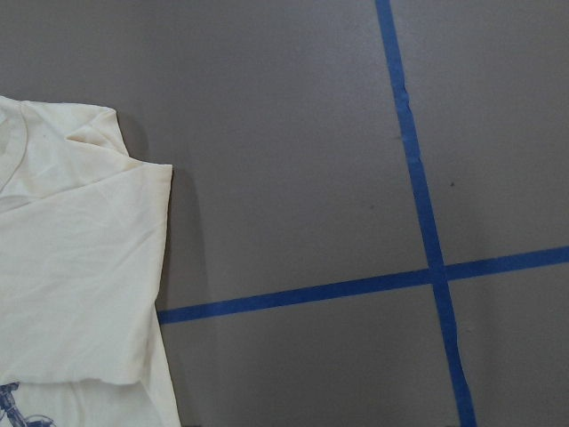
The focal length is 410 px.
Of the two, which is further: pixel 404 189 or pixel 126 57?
pixel 126 57

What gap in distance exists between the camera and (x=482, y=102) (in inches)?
10.93

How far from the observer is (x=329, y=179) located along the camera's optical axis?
11.41 inches

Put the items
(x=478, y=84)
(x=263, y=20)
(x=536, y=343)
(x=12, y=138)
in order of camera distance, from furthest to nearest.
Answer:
(x=12, y=138), (x=263, y=20), (x=478, y=84), (x=536, y=343)

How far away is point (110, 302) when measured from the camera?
0.29m

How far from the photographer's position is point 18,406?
304 millimetres

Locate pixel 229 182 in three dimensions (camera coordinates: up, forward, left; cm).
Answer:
(2.2, 30.2, 4.1)

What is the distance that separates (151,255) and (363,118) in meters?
0.18

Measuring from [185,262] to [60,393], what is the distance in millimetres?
130

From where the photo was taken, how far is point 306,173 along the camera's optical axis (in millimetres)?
293

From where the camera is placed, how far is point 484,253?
266 mm

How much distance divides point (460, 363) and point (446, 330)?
0.02 meters

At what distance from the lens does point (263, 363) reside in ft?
0.93

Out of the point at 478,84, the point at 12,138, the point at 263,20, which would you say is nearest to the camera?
the point at 478,84

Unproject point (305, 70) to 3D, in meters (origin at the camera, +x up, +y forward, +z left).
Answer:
(0.104, 0.303, -0.014)

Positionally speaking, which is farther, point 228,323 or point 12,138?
point 12,138

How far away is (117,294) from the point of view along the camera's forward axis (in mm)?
293

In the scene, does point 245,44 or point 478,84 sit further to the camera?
point 245,44

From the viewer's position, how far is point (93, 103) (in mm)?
331

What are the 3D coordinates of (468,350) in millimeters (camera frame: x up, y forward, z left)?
(-88, 261, -117)

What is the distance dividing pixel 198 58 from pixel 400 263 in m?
0.22

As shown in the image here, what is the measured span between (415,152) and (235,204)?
0.13 metres

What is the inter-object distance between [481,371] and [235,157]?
21.8cm
